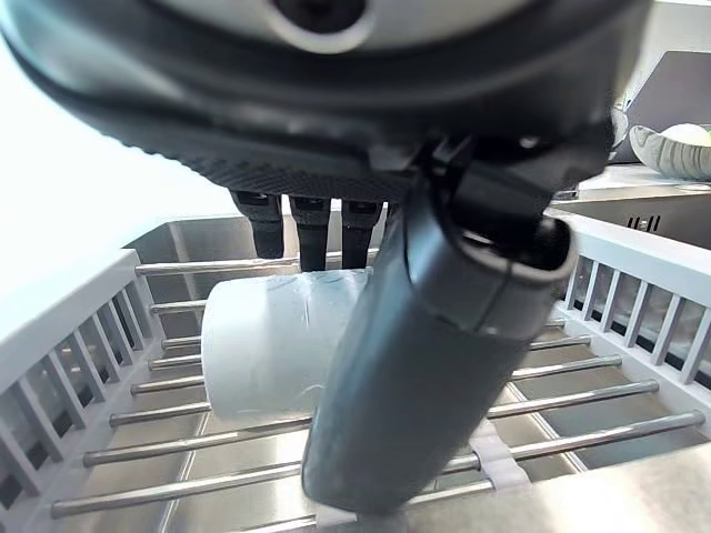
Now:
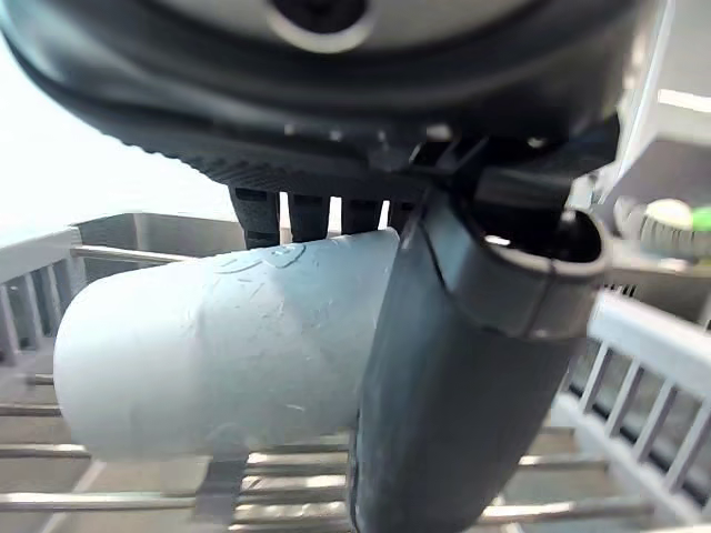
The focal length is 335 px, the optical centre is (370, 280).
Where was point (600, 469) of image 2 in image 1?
[646, 393]
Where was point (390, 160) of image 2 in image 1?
on the gripper
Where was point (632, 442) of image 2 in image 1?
[674, 366]
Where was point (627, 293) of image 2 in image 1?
[650, 226]
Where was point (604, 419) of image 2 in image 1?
[646, 348]
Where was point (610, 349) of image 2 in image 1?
[646, 284]
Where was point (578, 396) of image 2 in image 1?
[618, 332]
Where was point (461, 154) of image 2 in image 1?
on the gripper
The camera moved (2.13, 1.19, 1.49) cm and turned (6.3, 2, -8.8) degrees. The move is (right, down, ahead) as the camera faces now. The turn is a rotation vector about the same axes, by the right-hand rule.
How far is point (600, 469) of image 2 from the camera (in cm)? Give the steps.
Same point in image 1: (646, 393)
Lens distortion: small
Corrected for the turn = (646, 393) rotated by (-6.3, -2, 8.8) degrees = (617, 474)
Parallax in x = 617 - 600 = 17 px
Pixels from centre = 617 - 370 = 247 px
Depth = (focal length * move right - pixels from centre * move ahead) / parallax = (335 * 2.13 - 247 * 1.49) / 17 = (713.55 - 368.03) / 17 = 345.52 / 17 = 20.3 cm
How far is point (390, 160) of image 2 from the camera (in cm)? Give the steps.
Same point in image 1: it moves with the camera, so can't triangulate
Depth by eye ~ 5.8 cm
